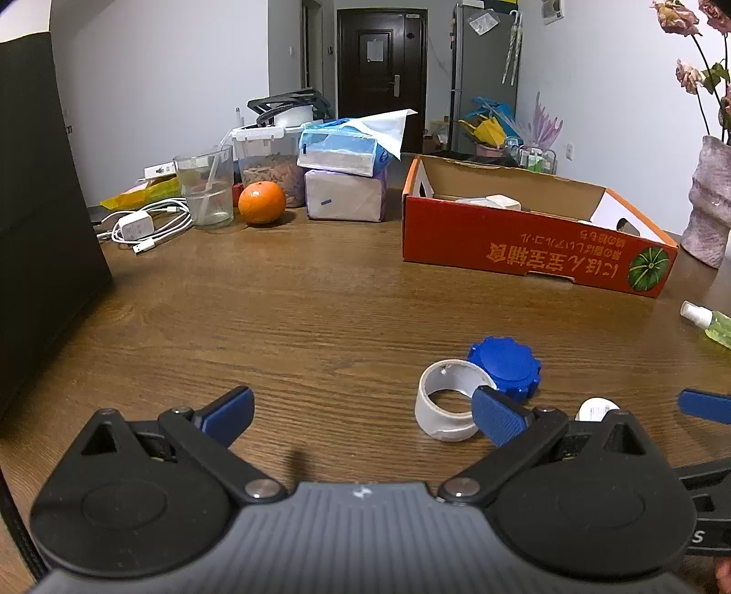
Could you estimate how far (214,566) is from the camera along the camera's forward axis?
3.6 cm

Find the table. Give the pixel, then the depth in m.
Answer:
(297,320), 0.270 m

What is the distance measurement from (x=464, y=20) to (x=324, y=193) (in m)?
2.802

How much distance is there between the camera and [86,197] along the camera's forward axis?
2.760m

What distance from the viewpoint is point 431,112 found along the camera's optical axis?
12.892 ft

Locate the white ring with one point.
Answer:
(446, 402)

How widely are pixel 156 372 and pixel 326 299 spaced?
15.3cm

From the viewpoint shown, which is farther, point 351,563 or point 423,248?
point 423,248

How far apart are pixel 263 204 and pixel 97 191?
3764mm

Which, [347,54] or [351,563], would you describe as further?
[347,54]

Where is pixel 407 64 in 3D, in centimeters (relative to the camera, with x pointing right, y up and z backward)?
(55.4, 308.8, -359.2)

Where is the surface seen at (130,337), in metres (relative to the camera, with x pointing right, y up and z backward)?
(-0.203, -0.029, -0.247)

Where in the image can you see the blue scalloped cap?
(505, 368)

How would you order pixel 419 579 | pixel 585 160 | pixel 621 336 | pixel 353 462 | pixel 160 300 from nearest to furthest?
pixel 419 579 < pixel 353 462 < pixel 621 336 < pixel 160 300 < pixel 585 160

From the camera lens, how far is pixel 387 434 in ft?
0.607

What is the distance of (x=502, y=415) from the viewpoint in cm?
10.7

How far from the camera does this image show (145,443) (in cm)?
7.9

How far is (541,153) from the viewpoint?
1.631m

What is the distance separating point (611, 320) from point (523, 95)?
269.8cm

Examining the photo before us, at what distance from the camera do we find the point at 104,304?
11.33 inches
